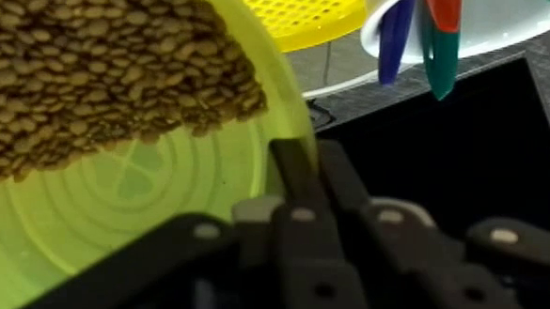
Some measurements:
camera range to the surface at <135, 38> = 0.19 m
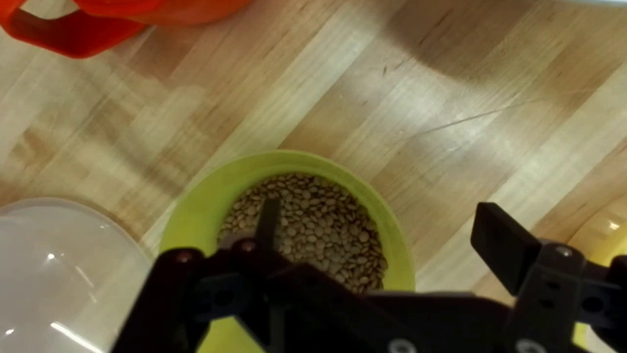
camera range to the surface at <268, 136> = 0.21 m
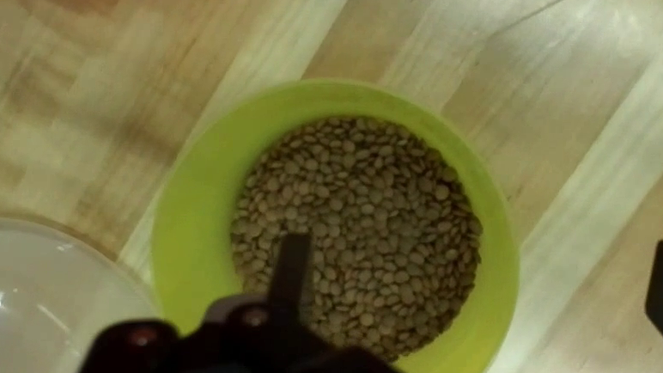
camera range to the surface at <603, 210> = 0.23 m
